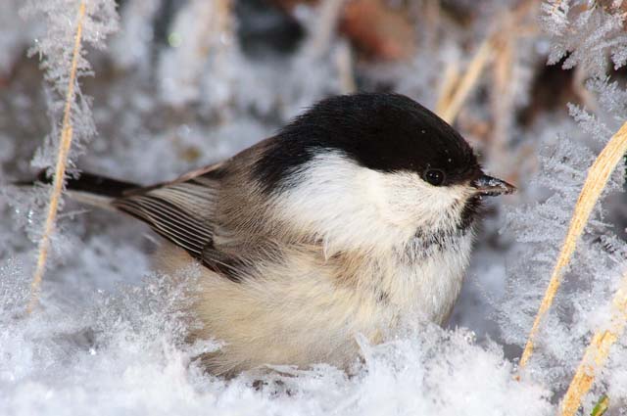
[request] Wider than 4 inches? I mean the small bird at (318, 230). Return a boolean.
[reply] false
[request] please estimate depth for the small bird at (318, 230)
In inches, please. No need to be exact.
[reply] 9
